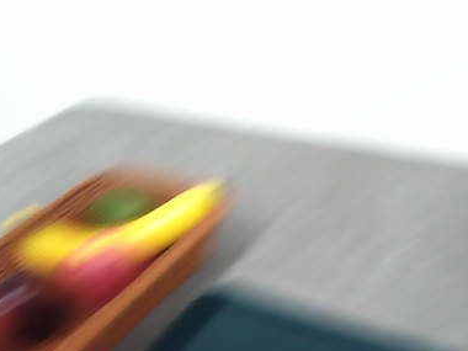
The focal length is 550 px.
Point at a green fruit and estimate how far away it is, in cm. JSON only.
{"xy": [121, 206], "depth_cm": 60.7}
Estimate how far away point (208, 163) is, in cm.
79.6
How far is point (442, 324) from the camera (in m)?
0.516
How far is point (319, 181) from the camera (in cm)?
73.5
